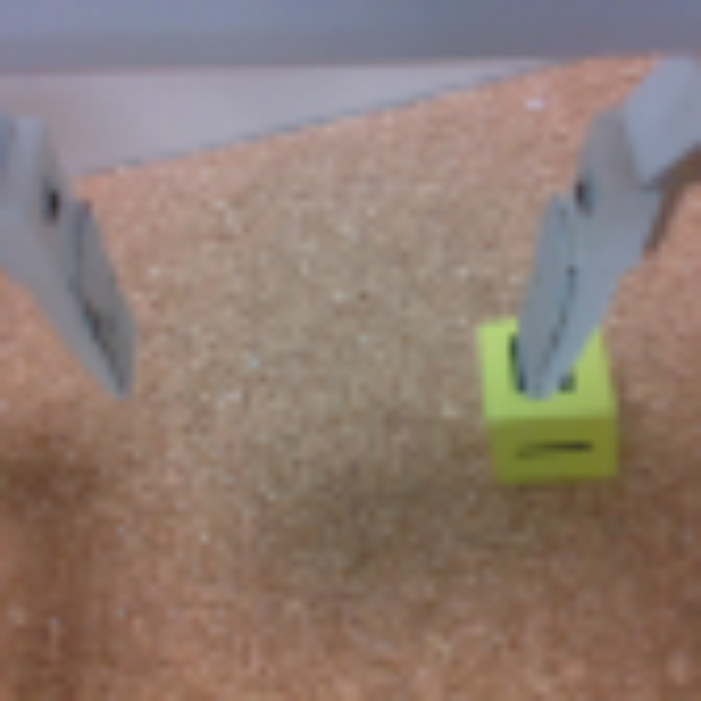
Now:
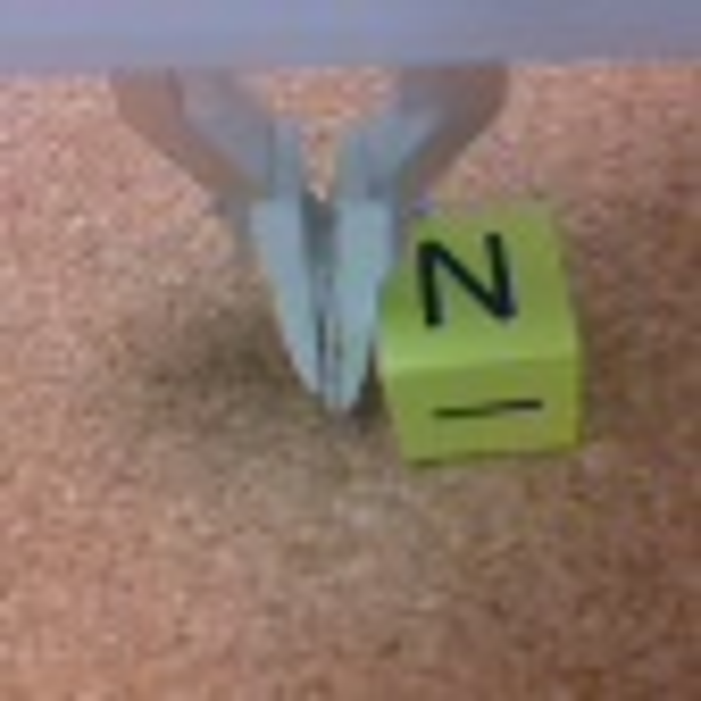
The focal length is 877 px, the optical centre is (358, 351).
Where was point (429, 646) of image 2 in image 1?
out of view
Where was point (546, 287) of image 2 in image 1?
out of view
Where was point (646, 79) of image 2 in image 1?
out of view
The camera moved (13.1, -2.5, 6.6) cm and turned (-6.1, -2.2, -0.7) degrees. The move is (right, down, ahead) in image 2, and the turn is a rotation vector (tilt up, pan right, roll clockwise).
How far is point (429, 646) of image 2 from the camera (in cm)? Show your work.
In image 1: out of view, so can't triangulate
Estimated depth ~ 16.0 cm
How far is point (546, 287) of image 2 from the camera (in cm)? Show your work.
In image 1: out of view, so can't triangulate
Estimated depth ~ 22.1 cm
